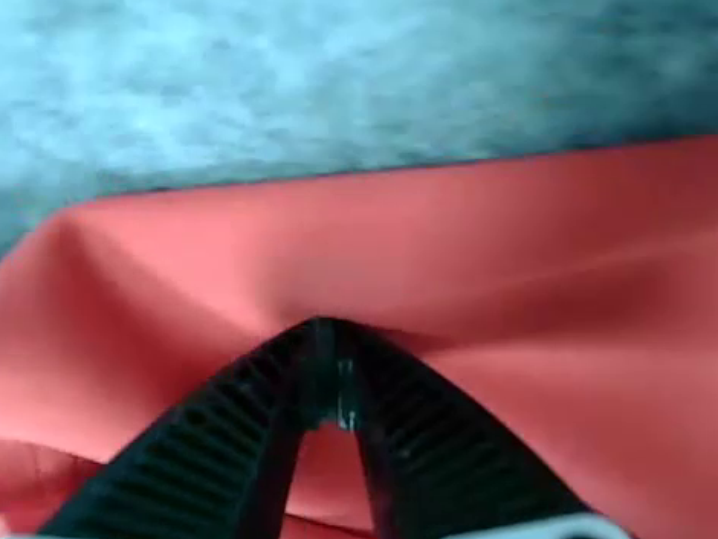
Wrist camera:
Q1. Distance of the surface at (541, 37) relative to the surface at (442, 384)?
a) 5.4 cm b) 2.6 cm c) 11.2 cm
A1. a

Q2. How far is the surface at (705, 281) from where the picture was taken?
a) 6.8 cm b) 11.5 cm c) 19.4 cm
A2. b

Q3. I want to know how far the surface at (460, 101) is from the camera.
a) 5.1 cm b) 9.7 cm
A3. b

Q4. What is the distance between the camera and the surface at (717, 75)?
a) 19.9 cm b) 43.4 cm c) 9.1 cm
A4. c

